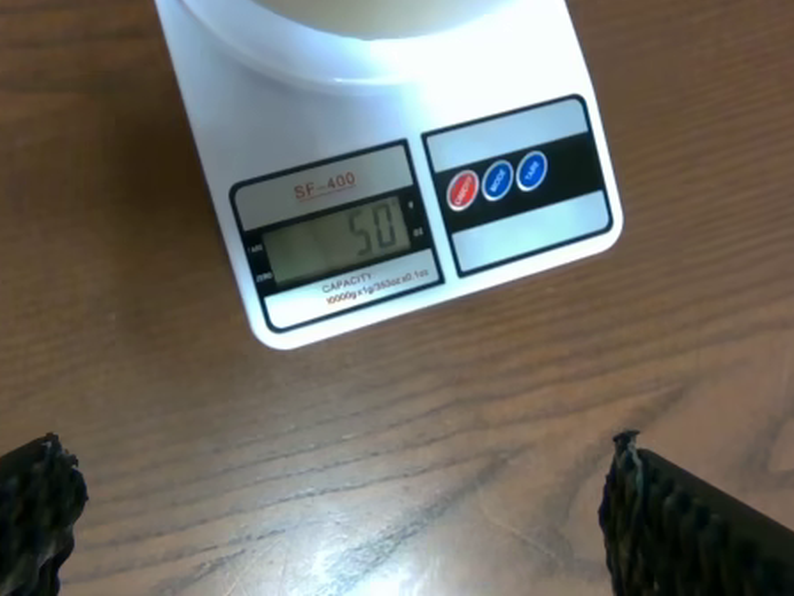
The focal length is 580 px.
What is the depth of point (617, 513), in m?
0.10
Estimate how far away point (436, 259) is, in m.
0.21
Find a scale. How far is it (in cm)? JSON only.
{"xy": [406, 155], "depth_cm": 21.1}
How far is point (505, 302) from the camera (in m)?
0.23
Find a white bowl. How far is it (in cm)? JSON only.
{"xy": [364, 4], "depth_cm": 14.1}
